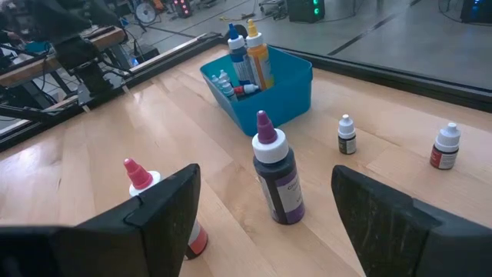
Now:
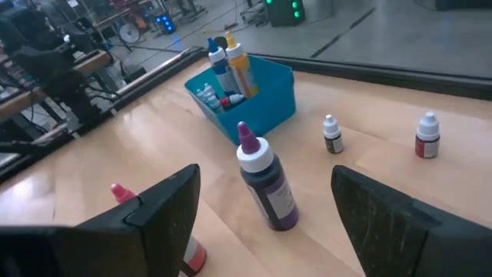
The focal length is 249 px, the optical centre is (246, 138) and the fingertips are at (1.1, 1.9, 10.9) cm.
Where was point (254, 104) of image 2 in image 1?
[268, 96]
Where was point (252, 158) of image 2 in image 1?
[267, 148]
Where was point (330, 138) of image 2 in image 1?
[345, 138]
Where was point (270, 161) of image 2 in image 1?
[285, 154]
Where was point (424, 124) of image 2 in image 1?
[444, 135]
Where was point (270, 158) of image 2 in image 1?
[285, 151]
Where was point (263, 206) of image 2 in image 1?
[271, 198]
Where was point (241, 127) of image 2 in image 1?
[261, 116]
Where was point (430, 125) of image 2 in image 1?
[451, 137]
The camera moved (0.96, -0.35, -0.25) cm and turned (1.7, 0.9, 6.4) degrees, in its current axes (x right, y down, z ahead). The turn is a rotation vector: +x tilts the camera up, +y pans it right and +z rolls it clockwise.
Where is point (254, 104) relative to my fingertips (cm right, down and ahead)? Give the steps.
In image 1: (268, 96)
Lens distortion: small
Corrected for the turn = (268, 96) rotated by (-1.7, -0.9, -6.4) degrees = (260, 102)
Shift in x = 260 − 254 = 6 px, too small to triangulate
Estimated depth ≈ 33.1 cm
Right of the camera = (x − centre x) × depth / focal length = (254 − 246) × 33.1 / 249 = 1.1 cm
Down from the camera = (y − centre y) × depth / focal length = (104 − 138) × 33.1 / 249 = -4.5 cm
From the fingertips = (right, down, depth) − fingertips = (1.1, -4.5, 33.1) − (1.1, 1.9, 10.9) = (0.0, -6.4, 22.2) cm
Between the fingers? no
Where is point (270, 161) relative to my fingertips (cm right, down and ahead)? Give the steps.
In image 1: (285, 154)
Lens distortion: small
Corrected for the turn = (285, 154) rotated by (-1.7, -0.9, -6.4) degrees = (283, 157)
Shift in x = 283 − 270 = 13 px
Pixels from centre = 283 − 246 = 37 px
Depth = (focal length × move right − pixels from centre × move ahead) / shift = (249 × 0.96 − 37 × (-0.25)) / 13 = (239.04 − (-9.25)) / 13 = 248.29 / 13 = 19.1 cm
Right of the camera = (x − centre x) × depth / focal length = (270 − 246) × 19.1 / 249 = 1.8 cm
Down from the camera = (y − centre y) × depth / focal length = (161 − 138) × 19.1 / 249 = 1.8 cm
From the fingertips = (right, down, depth) − fingertips = (1.8, 1.8, 19.1) − (1.1, 1.9, 10.9) = (0.7, -0.1, 8.2) cm
Between the fingers? no
